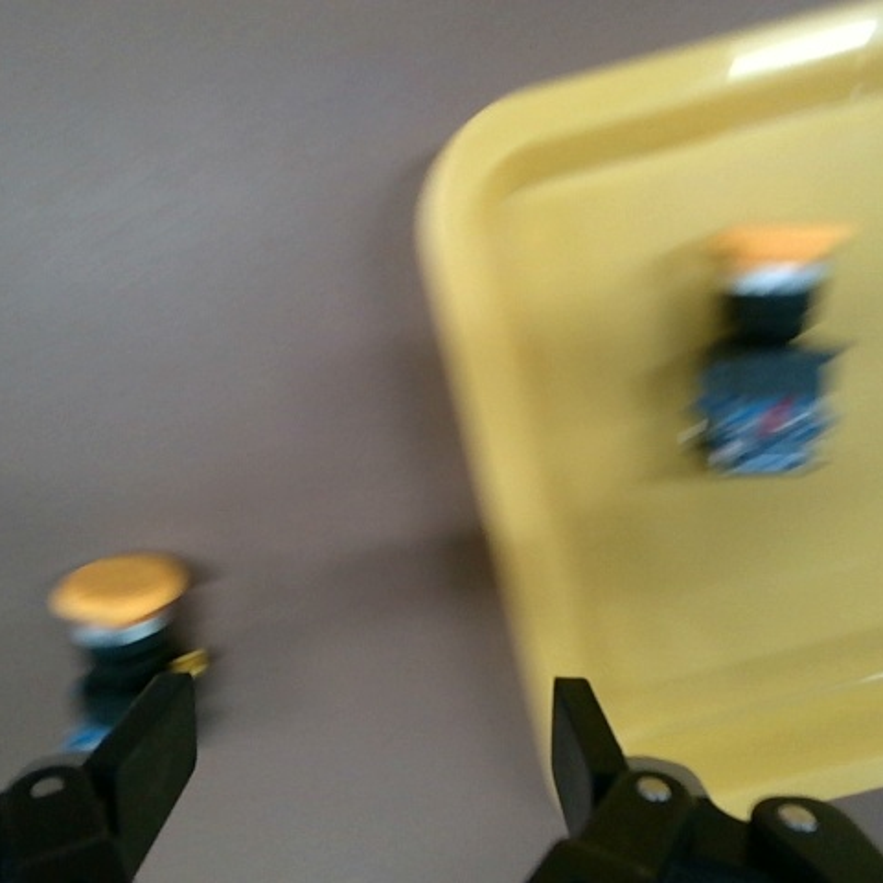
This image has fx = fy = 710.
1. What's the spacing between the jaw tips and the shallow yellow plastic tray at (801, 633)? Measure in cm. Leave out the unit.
19.4
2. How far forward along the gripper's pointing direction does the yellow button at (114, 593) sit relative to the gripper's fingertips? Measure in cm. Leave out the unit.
7.2
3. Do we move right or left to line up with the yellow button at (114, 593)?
left
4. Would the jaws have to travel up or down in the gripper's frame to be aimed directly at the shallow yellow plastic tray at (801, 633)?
down
